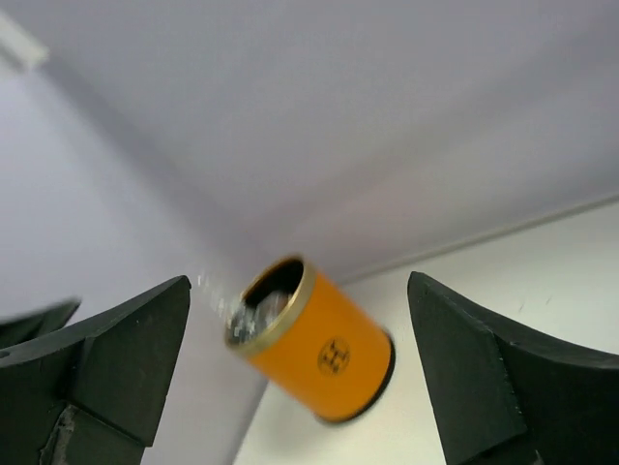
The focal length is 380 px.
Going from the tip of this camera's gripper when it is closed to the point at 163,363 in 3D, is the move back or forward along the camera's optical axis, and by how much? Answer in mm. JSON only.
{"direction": "back", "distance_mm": 24}

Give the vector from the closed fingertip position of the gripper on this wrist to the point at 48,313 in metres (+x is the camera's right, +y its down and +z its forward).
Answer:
(-0.303, 0.072, 0.295)

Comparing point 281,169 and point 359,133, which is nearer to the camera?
point 359,133

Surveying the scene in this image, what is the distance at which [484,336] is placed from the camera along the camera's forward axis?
87mm

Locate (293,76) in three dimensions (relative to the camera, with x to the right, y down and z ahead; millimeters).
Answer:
(-35, -315, 754)

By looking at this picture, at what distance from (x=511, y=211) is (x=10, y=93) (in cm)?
110.5

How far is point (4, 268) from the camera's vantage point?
0.726 metres

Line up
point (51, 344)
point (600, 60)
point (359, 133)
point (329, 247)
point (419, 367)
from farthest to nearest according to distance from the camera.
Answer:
point (329, 247) → point (359, 133) → point (419, 367) → point (600, 60) → point (51, 344)

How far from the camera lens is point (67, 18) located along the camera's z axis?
2.828 ft

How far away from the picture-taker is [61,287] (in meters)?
0.779

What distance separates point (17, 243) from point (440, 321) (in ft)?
2.930

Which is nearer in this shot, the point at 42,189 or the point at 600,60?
the point at 600,60

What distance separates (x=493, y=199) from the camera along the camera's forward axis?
0.769m

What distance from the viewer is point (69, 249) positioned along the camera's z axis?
809 millimetres

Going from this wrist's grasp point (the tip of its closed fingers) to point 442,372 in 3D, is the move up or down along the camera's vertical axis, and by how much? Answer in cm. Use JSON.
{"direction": "down", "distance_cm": 2.1}

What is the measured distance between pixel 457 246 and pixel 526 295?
0.768ft

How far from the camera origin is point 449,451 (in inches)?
4.26

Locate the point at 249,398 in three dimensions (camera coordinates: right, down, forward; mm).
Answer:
(-159, 417, 974)

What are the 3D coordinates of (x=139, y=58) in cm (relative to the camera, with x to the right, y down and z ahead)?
(-39.1, -40.2, 86.3)

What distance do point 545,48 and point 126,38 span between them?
0.824m

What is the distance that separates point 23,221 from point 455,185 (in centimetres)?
88.6

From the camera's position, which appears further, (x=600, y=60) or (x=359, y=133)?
(x=359, y=133)

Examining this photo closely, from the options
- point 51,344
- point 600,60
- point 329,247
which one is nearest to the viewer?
point 51,344

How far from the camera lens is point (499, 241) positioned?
0.774 metres

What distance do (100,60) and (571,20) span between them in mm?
958

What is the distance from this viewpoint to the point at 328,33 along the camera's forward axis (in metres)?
0.675

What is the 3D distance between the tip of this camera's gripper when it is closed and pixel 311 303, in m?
0.512
